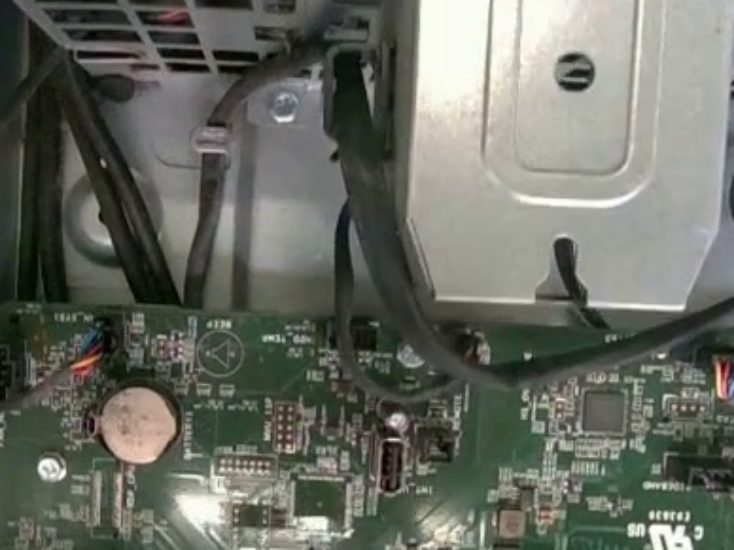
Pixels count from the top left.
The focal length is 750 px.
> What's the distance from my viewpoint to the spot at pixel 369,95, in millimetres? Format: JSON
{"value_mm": 139}
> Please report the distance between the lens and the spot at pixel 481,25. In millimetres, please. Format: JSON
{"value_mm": 118}
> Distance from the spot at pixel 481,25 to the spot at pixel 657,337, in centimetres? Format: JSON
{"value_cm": 11.3}
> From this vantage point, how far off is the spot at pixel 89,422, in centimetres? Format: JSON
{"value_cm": 19.3}
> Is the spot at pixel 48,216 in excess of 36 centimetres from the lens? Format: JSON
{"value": false}
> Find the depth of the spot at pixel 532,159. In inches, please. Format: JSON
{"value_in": 4.7}
